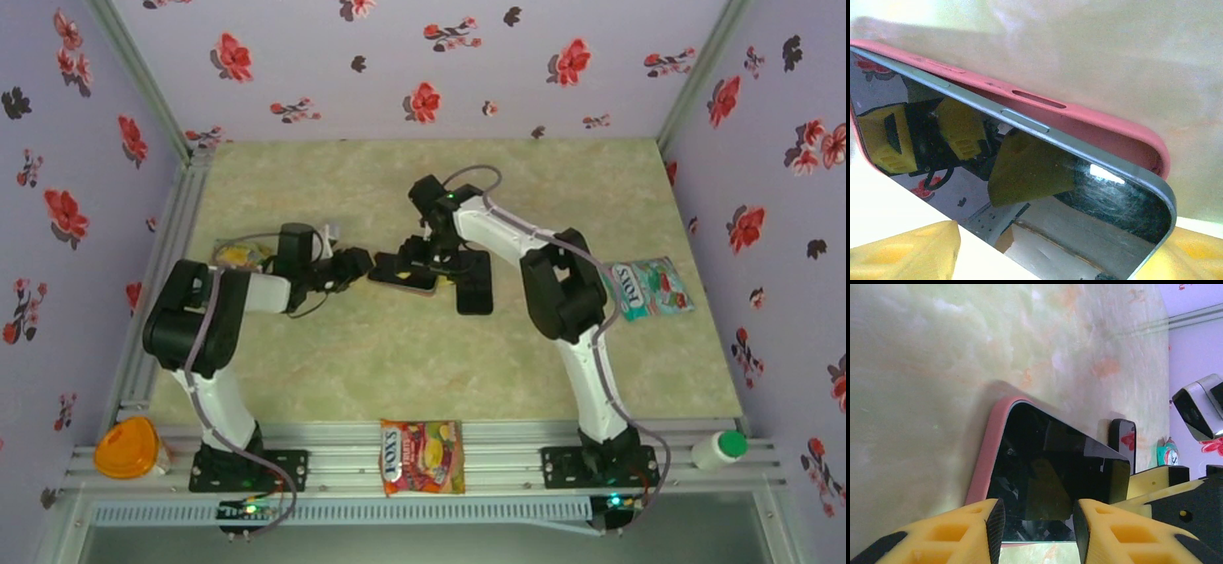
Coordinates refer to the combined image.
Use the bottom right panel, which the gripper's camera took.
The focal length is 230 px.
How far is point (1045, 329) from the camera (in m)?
0.161
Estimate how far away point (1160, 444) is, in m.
0.540
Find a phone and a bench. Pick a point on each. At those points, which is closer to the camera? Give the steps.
Phone: pixel (1047, 476), depth ~ 13.3 cm
Bench: pixel (937, 353), depth ~ 9.6 cm
Comparison: 9.6 < 13.3
Answer: bench
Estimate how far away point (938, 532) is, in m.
0.068
